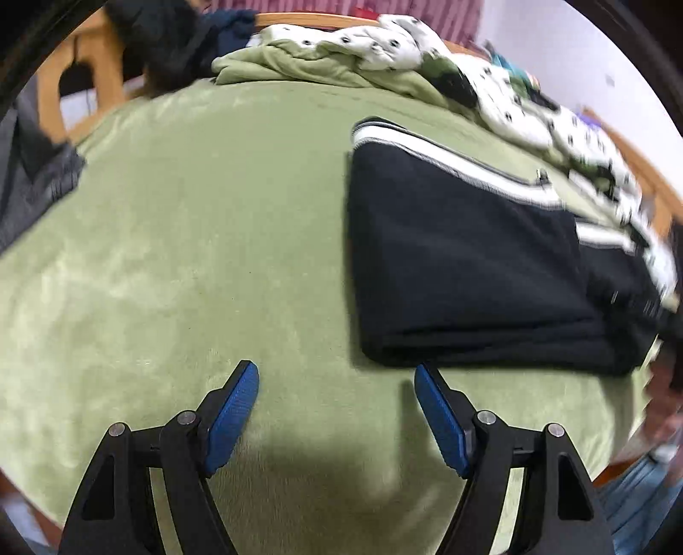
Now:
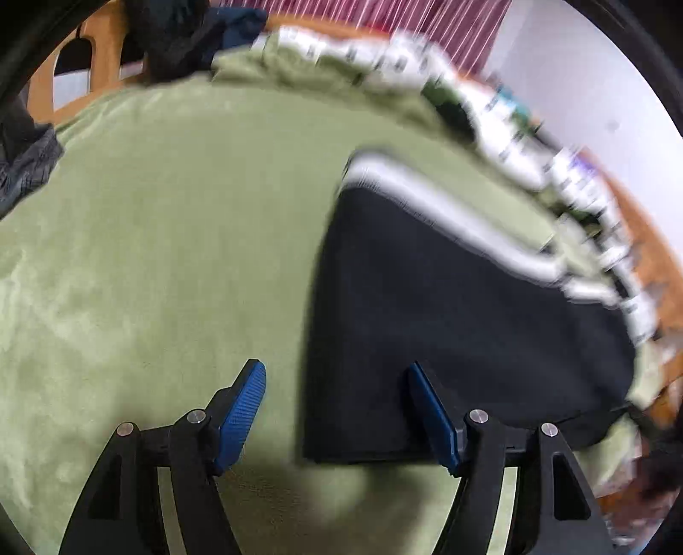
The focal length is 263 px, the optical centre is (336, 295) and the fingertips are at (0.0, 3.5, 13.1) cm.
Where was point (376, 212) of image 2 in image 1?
[385, 159]
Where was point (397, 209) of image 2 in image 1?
[402, 153]
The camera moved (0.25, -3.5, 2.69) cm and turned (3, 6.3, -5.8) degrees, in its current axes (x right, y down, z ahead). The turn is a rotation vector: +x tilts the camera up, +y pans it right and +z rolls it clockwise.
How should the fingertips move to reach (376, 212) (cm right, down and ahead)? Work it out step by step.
Same point in image 1: (385, 159)
Lens distortion: too large to triangulate
Estimated depth ≈ 19.8 cm
Right of the camera ≈ 3.1 cm
Down from the camera ≈ -6.5 cm
Offset = (right, down, depth) − fingertips = (3.1, -6.5, 19.8) − (0.0, 3.5, 13.1) = (3.1, -10.0, 6.7) cm
Between the fingers? no
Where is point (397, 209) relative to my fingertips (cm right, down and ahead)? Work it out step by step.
Same point in image 1: (402, 153)
Lens distortion: too large to triangulate
Estimated depth ≈ 20.8 cm
Right of the camera ≈ 5.0 cm
Down from the camera ≈ -7.2 cm
Offset = (right, down, depth) − fingertips = (5.0, -7.2, 20.8) − (0.0, 3.5, 13.1) = (5.0, -10.7, 7.7) cm
Between the fingers? no
